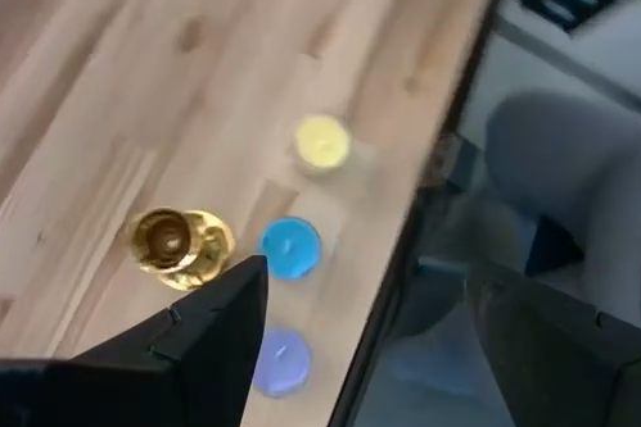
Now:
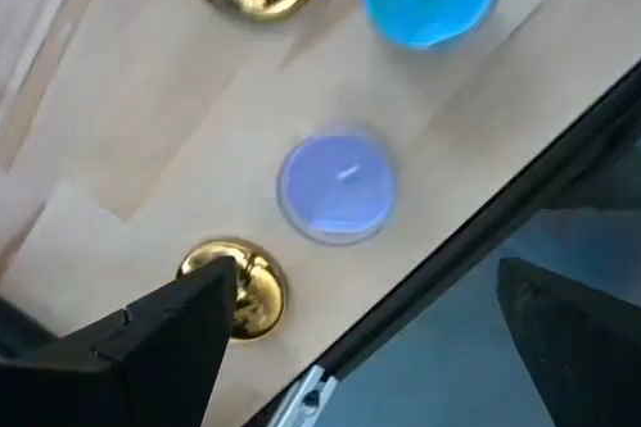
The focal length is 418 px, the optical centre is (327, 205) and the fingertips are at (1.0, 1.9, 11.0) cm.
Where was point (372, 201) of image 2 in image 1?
[298, 362]
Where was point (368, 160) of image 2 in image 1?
[288, 341]
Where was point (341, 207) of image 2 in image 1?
[282, 371]
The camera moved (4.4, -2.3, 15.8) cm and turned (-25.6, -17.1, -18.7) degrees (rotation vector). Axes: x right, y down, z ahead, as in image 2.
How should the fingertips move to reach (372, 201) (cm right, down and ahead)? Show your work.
In image 1: (298, 362)
Lens distortion: small
Corrected for the turn = (298, 362) rotated by (25.6, 17.1, 18.7) degrees = (405, 175)
Shift in x = 405 − 372 = 33 px
Pixels from centre = 405 − 327 = 78 px
Depth = (focal length × move right − pixels from centre × move ahead) / shift = (418 × 4.4 − 78 × 15.8) / 33 = (1839.2 − 1232.4) / 33 = 606.8 / 33 = 18.4 cm
Right of the camera = (x − centre x) × depth / focal length = (372 − 327) × 18.4 / 418 = 2.0 cm
Down from the camera = (y − centre y) × depth / focal length = (201 − 205) × 18.4 / 418 = -0.2 cm
Offset = (right, down, depth) − fingertips = (2.0, -0.2, 18.4) − (1.0, 1.9, 11.0) = (1.0, -2.1, 7.4) cm
If I closed now, would that point be between the fingertips? no
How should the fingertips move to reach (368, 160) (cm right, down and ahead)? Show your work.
In image 1: (288, 341)
Lens distortion: small
Corrected for the turn = (288, 341) rotated by (25.6, 17.1, 18.7) degrees = (403, 153)
Shift in x = 403 − 368 = 35 px
Pixels from centre = 403 − 327 = 76 px
Depth = (focal length × move right − pixels from centre × move ahead) / shift = (418 × 4.4 − 76 × 15.8) / 35 = (1839.2 − 1200.8) / 35 = 638.4 / 35 = 18.2 cm
Right of the camera = (x − centre x) × depth / focal length = (368 − 327) × 18.2 / 418 = 1.8 cm
Down from the camera = (y − centre y) × depth / focal length = (160 − 205) × 18.2 / 418 = -2.0 cm
Offset = (right, down, depth) − fingertips = (1.8, -2.0, 18.2) − (1.0, 1.9, 11.0) = (0.8, -3.9, 7.2) cm
If I closed now, would that point be between the fingertips? no
